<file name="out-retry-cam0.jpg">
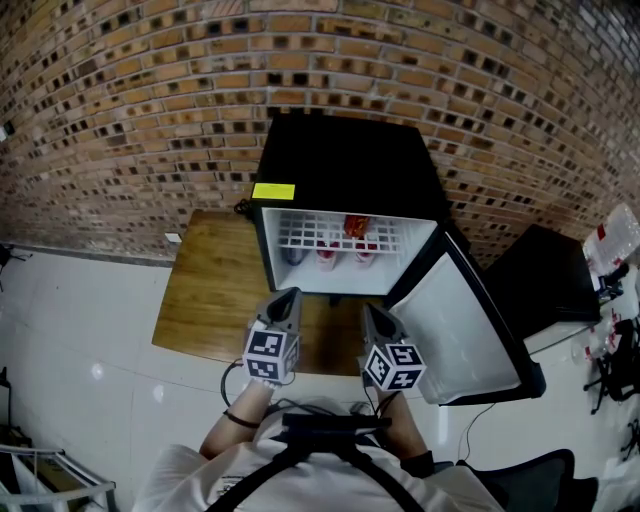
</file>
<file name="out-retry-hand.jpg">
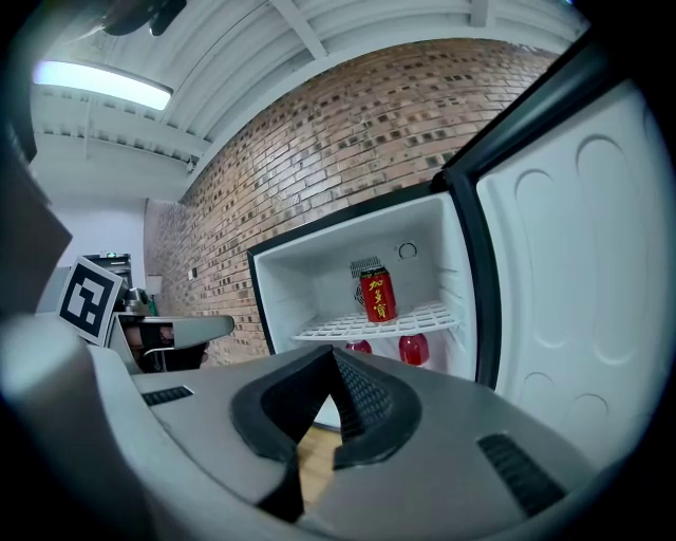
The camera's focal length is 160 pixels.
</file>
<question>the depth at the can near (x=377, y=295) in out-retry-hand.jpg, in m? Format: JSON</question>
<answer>{"estimate_m": 0.300}</answer>
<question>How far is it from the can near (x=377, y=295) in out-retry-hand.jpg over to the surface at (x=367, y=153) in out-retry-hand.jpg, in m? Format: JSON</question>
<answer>{"estimate_m": 0.632}</answer>
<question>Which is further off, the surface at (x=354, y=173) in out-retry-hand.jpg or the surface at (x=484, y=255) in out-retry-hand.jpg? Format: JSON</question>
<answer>{"estimate": "surface at (x=354, y=173) in out-retry-hand.jpg"}</answer>
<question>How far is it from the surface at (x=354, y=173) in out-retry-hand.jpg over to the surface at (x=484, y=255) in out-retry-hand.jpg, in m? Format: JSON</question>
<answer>{"estimate_m": 0.651}</answer>
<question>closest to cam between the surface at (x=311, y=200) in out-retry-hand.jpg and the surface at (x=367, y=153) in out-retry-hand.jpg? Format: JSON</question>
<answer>{"estimate": "surface at (x=367, y=153) in out-retry-hand.jpg"}</answer>
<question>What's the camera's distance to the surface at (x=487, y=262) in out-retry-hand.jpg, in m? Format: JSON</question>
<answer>{"estimate_m": 0.124}</answer>
